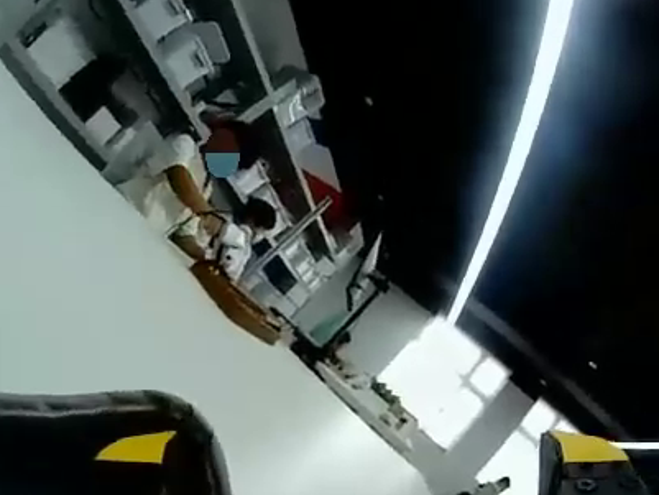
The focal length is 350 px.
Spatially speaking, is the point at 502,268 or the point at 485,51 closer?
the point at 485,51

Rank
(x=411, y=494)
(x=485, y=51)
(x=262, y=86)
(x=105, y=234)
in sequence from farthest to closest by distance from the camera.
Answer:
(x=262, y=86)
(x=485, y=51)
(x=411, y=494)
(x=105, y=234)

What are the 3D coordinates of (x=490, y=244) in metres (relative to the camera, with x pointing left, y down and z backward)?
(-1.469, -0.053, -2.953)

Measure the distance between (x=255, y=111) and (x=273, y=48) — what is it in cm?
90.5

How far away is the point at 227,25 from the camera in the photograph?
188.9 cm

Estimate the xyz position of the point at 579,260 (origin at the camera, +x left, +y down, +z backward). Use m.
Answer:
(-2.150, 0.061, -2.449)

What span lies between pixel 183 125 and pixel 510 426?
5.716 metres

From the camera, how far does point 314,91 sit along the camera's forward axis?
2.618 m

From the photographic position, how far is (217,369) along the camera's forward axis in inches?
17.95

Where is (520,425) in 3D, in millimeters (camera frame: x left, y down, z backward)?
(-2978, 2746, -4340)

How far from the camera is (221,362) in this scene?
1.630 ft

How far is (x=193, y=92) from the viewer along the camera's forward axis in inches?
97.82

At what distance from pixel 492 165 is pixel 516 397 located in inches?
154.97

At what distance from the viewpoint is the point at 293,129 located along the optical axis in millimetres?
2789

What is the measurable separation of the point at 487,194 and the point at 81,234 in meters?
3.083

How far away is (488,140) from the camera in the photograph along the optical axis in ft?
7.929

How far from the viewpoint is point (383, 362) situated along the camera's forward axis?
15.960 feet

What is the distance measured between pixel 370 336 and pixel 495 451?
8.954ft

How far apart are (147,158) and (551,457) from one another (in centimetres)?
158.9

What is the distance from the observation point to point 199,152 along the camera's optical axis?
1442 millimetres

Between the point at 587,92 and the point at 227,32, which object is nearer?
the point at 587,92

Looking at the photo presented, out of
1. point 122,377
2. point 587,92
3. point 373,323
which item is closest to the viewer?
point 122,377

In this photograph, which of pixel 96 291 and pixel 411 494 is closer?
pixel 96 291
